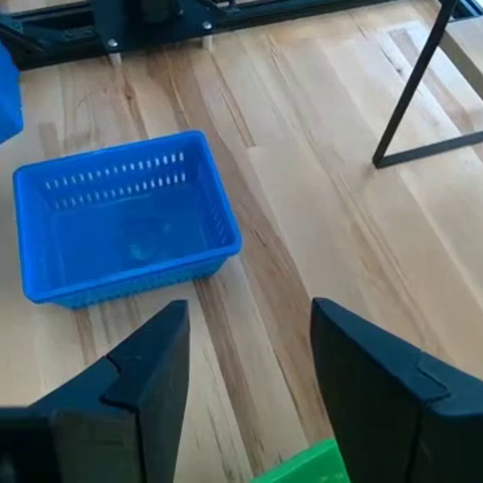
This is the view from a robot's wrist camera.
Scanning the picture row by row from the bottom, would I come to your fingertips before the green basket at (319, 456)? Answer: no
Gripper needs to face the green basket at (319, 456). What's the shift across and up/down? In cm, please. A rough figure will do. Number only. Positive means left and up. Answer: (-5, -15)
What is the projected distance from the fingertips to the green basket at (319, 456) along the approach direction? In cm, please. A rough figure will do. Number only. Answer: 9
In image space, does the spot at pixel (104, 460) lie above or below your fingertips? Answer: below
